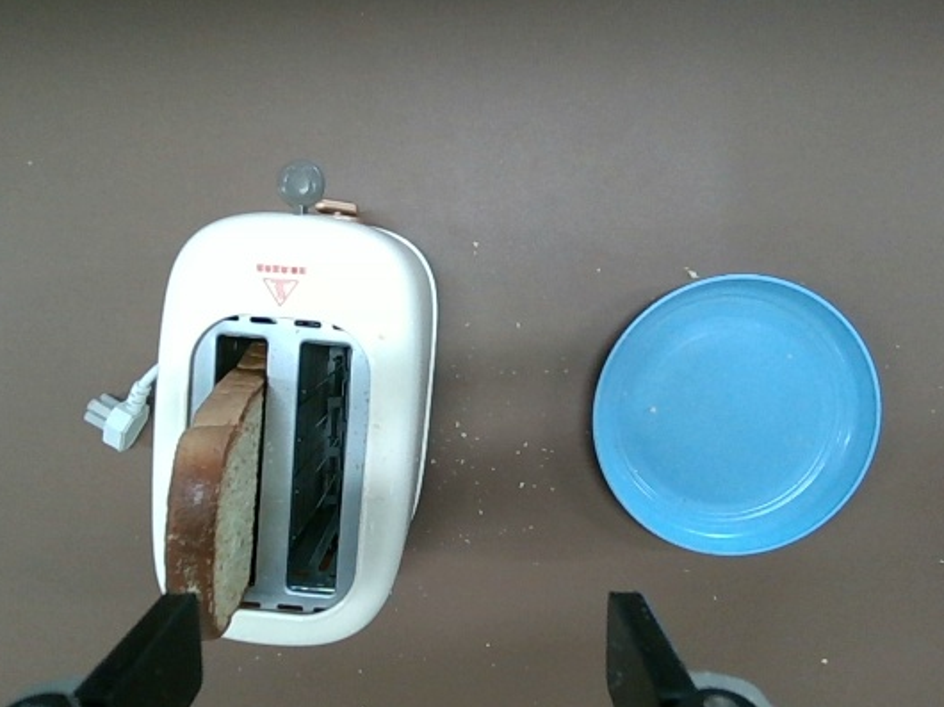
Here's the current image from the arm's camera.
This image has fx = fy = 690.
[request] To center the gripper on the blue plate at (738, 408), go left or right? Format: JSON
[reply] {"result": "right"}
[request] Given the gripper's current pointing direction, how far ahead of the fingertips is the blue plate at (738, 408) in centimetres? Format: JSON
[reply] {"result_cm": 32.7}
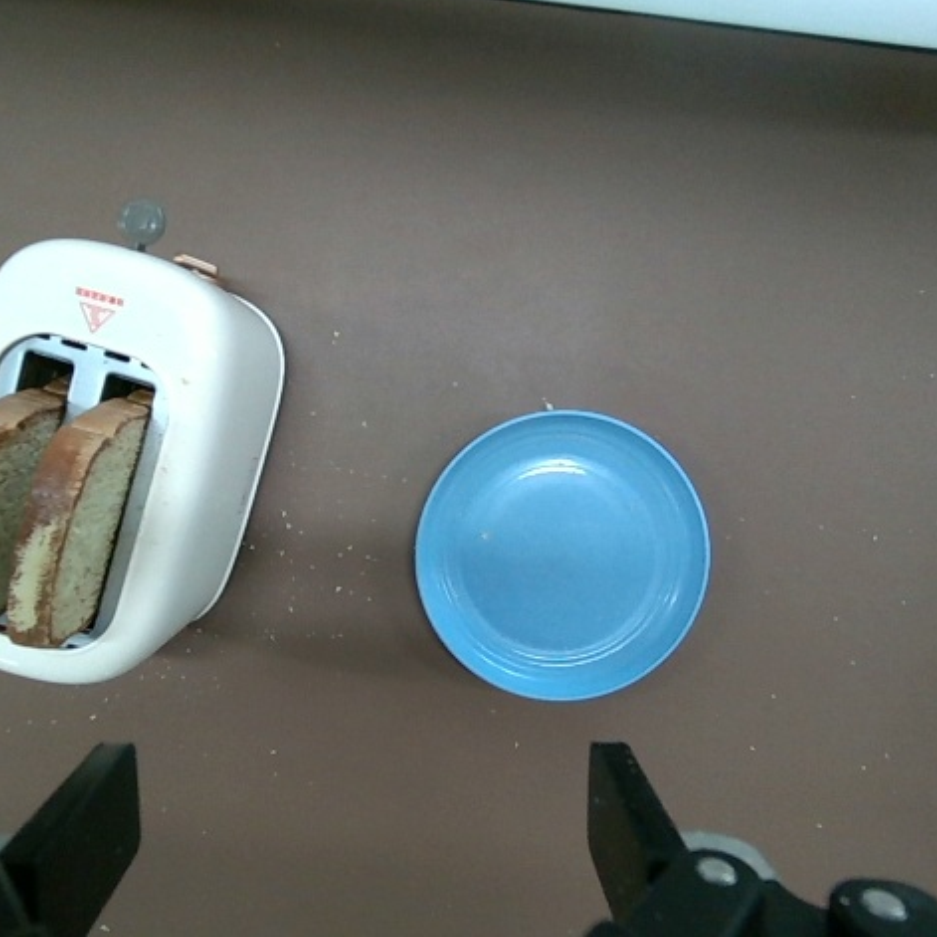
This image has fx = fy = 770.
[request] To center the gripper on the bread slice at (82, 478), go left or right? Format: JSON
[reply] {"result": "left"}
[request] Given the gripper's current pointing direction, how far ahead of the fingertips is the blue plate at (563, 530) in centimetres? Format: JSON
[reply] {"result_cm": 36.9}
